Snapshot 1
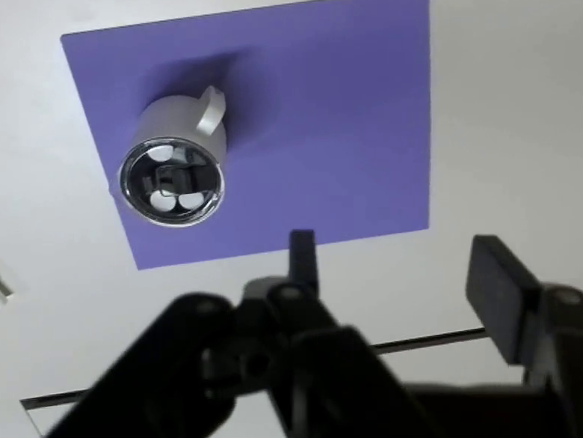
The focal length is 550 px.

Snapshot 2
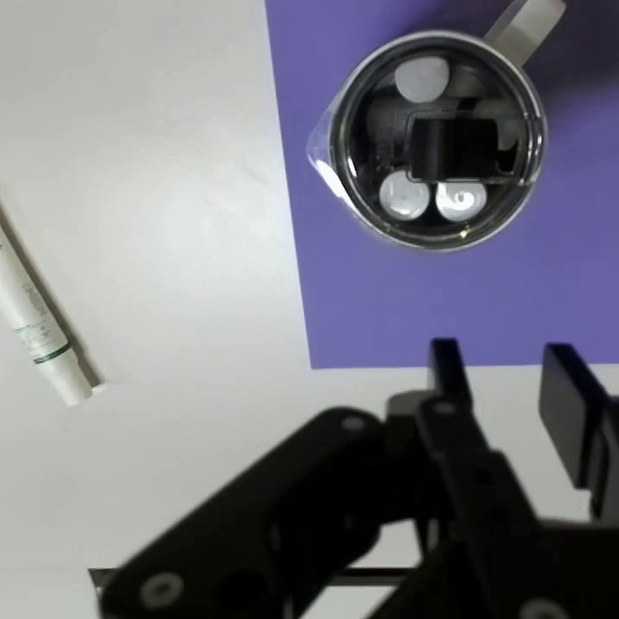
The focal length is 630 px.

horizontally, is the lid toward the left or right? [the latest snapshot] Right.
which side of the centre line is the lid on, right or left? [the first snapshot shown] Left.
